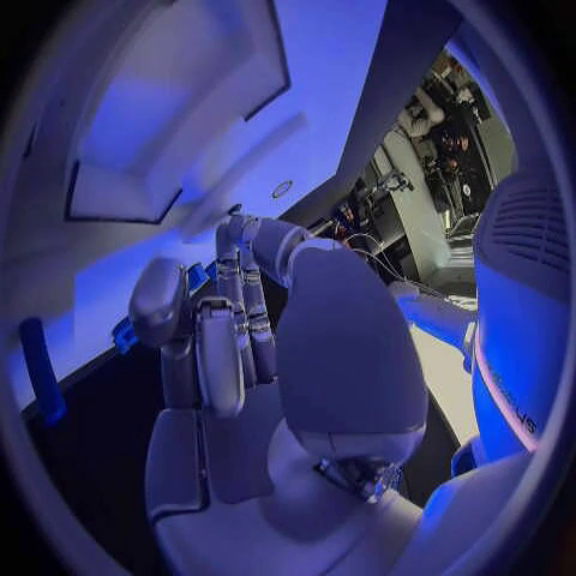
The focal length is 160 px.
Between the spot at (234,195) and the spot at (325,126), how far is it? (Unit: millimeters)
about 81 mm

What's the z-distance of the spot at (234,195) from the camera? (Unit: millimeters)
about 103 mm

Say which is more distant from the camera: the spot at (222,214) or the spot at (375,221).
the spot at (375,221)

